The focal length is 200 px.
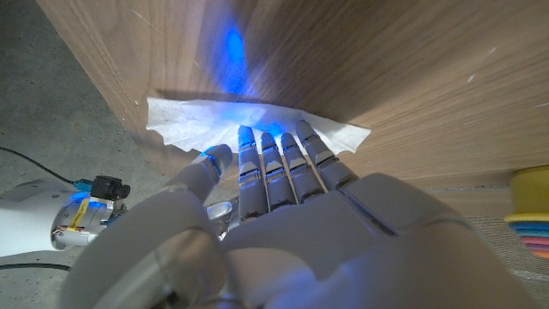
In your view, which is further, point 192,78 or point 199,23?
point 192,78

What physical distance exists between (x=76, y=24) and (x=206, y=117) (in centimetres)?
9.7

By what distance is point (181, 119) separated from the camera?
7.82 inches

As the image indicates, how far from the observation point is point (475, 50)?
0.094 m

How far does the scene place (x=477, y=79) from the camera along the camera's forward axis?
11.0 cm

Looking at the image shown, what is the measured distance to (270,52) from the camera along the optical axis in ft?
0.378

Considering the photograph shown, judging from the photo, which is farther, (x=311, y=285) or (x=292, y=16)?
(x=292, y=16)

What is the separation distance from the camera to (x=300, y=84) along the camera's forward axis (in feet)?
0.450

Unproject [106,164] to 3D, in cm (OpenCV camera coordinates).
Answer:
(-60.0, 3.3, 70.0)

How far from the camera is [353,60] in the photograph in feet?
0.365

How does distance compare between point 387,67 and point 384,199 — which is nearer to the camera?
point 384,199

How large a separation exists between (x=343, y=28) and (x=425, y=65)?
50 mm

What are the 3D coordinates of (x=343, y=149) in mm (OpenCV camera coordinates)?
(68, -5, 200)

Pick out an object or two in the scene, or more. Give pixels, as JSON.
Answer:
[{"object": "filter", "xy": [183, 125]}]

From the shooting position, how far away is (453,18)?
0.274ft

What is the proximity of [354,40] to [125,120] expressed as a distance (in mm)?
294

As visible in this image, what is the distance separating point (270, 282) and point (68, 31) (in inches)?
7.24

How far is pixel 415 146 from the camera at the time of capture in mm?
194
